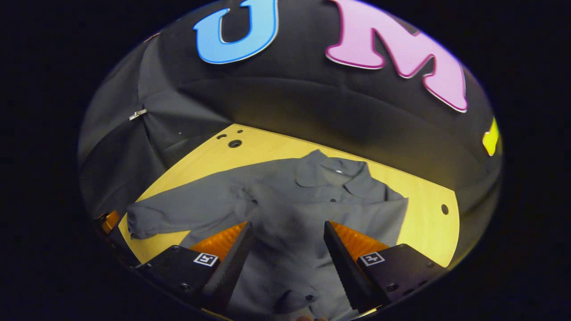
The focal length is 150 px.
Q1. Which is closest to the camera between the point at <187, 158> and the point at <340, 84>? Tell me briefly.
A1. The point at <340, 84> is closer.

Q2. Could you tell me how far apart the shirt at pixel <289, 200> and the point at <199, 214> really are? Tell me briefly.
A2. 22.4 cm

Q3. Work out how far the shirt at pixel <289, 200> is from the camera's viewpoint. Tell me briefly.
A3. It's 31.1 cm away.

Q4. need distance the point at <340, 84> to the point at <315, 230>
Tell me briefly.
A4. ~35.6 cm

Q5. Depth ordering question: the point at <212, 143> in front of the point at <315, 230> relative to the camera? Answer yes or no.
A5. no

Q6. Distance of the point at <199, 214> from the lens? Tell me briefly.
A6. Close to 28.0 cm.

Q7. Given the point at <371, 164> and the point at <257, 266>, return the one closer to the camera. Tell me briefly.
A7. The closer one is the point at <257, 266>.

